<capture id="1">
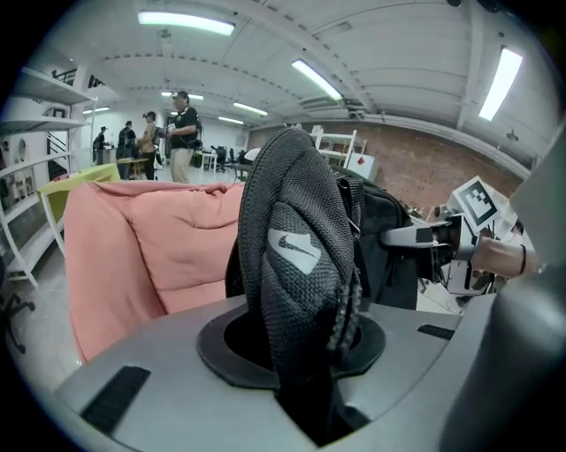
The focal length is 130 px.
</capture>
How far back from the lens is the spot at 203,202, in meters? 0.28
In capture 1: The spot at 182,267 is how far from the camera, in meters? 0.22
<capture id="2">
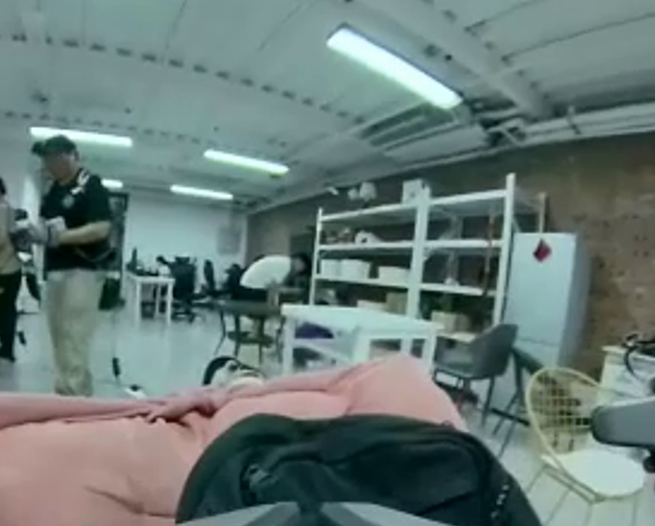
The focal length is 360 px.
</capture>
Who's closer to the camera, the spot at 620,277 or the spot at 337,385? spot at 337,385
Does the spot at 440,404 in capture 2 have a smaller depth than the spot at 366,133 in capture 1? Yes.
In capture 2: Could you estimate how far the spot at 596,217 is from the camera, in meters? 2.99
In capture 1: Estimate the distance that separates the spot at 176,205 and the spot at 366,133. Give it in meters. 4.13
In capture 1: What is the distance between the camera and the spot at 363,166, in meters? 2.51
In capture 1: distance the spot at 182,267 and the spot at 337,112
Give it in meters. 4.39
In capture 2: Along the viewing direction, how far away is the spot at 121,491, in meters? 0.24
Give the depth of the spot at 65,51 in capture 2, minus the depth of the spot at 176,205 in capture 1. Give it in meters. 2.60
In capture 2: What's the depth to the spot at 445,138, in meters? 3.98
